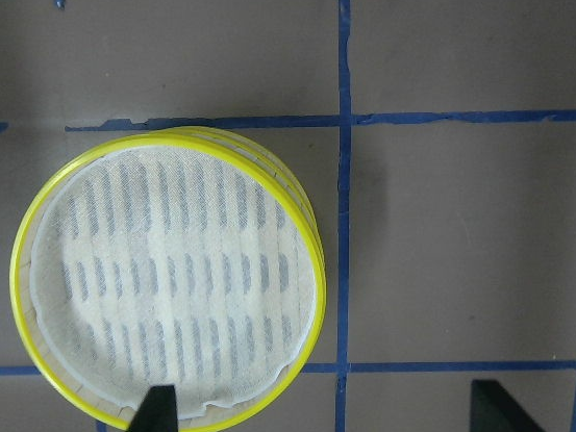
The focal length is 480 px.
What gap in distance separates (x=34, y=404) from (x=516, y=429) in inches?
19.91

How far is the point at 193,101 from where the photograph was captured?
0.42m

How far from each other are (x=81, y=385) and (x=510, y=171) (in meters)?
0.40

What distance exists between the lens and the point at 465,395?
0.48 meters

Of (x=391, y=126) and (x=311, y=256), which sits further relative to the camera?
(x=391, y=126)

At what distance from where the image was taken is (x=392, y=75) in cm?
41.7

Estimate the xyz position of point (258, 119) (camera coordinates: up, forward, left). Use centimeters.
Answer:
(8.5, 42.5, 2.6)

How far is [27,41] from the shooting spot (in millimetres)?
414

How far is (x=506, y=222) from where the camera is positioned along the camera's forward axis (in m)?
0.44

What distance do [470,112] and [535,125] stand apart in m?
0.06

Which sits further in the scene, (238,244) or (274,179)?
(238,244)

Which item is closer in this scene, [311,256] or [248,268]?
[311,256]

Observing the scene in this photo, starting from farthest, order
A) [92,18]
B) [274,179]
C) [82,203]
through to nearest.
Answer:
[92,18] → [82,203] → [274,179]

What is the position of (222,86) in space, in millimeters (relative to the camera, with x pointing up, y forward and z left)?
(112, 420, 57)

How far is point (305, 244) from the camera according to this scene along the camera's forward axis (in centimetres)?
33.0

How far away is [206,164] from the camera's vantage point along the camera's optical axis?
1.153 feet

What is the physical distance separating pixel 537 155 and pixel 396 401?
0.883 feet

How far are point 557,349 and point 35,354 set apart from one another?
46.0 centimetres

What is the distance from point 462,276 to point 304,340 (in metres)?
0.19

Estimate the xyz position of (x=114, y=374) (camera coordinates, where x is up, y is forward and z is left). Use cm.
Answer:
(-12.7, 38.6, 13.9)

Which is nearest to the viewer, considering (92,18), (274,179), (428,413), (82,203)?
(274,179)

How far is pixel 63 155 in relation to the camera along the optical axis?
1.423 feet

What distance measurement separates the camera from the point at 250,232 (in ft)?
1.20
